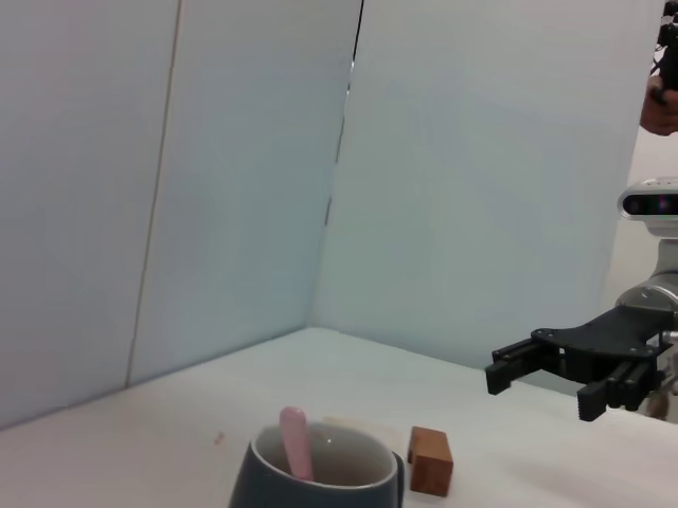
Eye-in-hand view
The image puts the surface at (83, 447) at a depth of 50 cm.
The surface at (99, 35) and the surface at (83, 447) sit about 32 cm from each other.
From the viewpoint of this photo, the surface at (142, 412) is 59 cm away.
Between the surface at (639, 417) and the surface at (142, 412), the distance is 61 cm.
